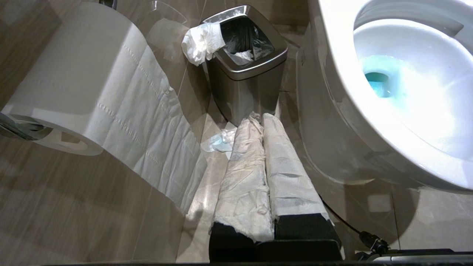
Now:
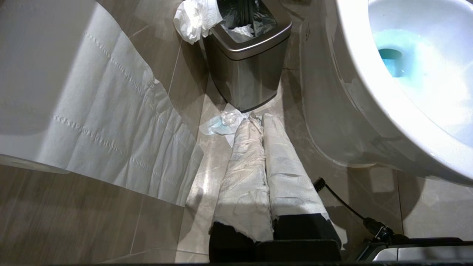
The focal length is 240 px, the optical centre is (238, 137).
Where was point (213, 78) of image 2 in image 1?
[215, 98]
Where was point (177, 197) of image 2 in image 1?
[182, 200]
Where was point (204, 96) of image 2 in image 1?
[206, 115]
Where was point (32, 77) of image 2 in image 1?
[84, 73]
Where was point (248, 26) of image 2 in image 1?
[248, 52]
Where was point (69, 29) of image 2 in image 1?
[111, 40]
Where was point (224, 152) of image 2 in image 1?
[223, 168]
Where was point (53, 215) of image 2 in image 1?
[71, 206]
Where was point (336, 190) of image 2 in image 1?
[333, 206]
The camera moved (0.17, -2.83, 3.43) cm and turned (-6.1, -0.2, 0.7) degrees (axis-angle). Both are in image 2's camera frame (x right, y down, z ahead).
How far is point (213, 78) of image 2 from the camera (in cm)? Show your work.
In image 1: (215, 98)
Lens distortion: small
Without the rotation = (215, 98) rotated by (6.1, 0.2, -0.7) degrees = (215, 72)
Disparity in y = 72 - 78 = -6 px, too small to triangulate
Estimated depth ≈ 75.0 cm
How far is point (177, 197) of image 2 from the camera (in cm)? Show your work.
In image 1: (182, 200)
Lens distortion: small
Without the rotation = (182, 200) rotated by (6.1, 0.2, -0.7) degrees = (185, 174)
Disparity in y = 174 - 197 = -23 px
Pixels from centre = 174 - 137 = 37 px
Depth = (focal length * move down - pixels from centre * move ahead) / disparity = (240 * (-2.83) - 37 * 3.43) / (-23) = (-679.2 - 126.91) / (-23) = -806.11 / (-23) = 35.0 cm
